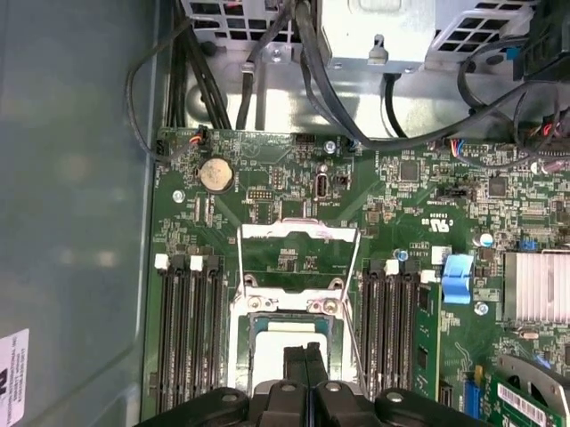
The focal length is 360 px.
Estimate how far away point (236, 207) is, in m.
0.223
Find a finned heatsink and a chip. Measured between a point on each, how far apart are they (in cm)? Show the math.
Finned heatsink: pixel (534, 285), depth ≈ 21.2 cm
Chip: pixel (285, 331), depth ≈ 21.3 cm
Gap in the image plane ≈ 15.4 cm
Depth gap = 21.3 - 21.2 = 0.1 cm
Distance = √(gap in the image plane² + depth gap²) = √(15.4² + 0.1²) = 15.4 cm
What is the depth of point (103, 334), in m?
0.171
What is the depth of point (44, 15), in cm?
11.2
